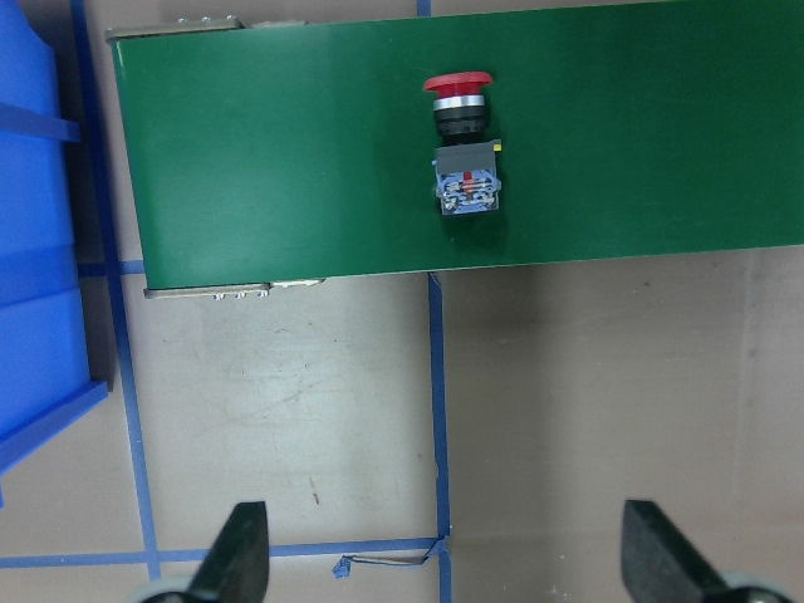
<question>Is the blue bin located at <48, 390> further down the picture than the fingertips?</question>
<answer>no</answer>
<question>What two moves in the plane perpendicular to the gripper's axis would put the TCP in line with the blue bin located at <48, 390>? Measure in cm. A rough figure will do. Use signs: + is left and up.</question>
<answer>[25, -2]</answer>
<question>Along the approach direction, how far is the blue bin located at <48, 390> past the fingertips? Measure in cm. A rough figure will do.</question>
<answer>22</answer>
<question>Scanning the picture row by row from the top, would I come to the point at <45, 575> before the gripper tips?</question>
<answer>no</answer>
